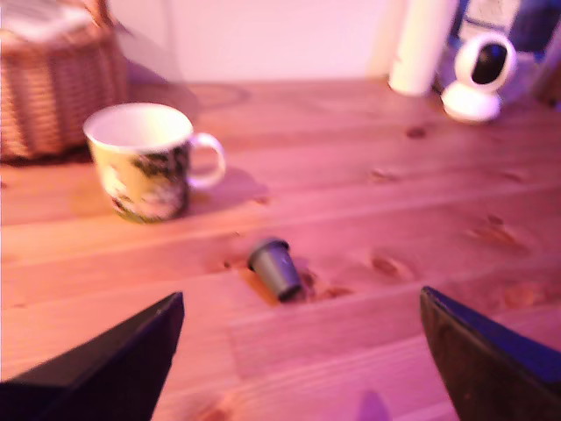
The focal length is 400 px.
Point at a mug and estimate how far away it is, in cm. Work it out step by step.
Position in the image: (156, 180)
Opposite edges: (99, 176), (213, 137)
Size in the image = sqrt((213 - 99)**2 + (176 - 137)**2) = 120 px
True size ~ 10.0 cm
Depth = focal length * true size / size in the image = 400 * 10.0 / 120 = 33.3 cm
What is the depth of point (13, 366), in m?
0.239
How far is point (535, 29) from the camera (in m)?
0.580
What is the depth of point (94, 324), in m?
0.267
